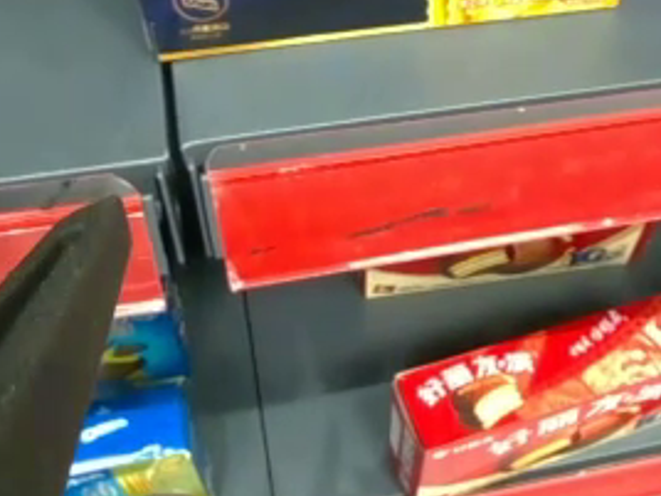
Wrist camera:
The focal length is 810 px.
**Question:** Pick the nearer of the surface at (x=205, y=48) and the red box @ (x=561, y=388).
**Answer:** the surface at (x=205, y=48)

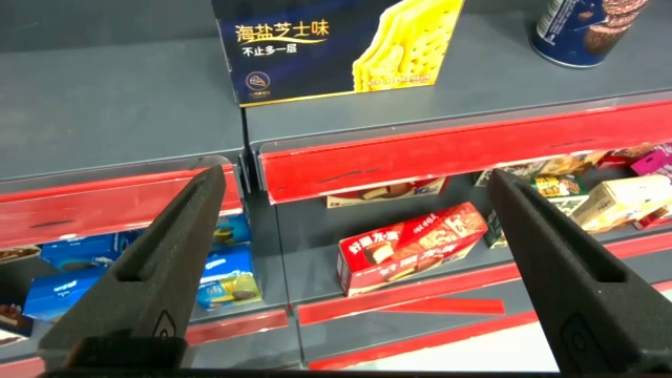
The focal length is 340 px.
**Question:** Pick the nearer of the dark blue cracker box @ (x=336, y=47) and the red snack box @ (x=408, y=247).
**Answer:** the dark blue cracker box

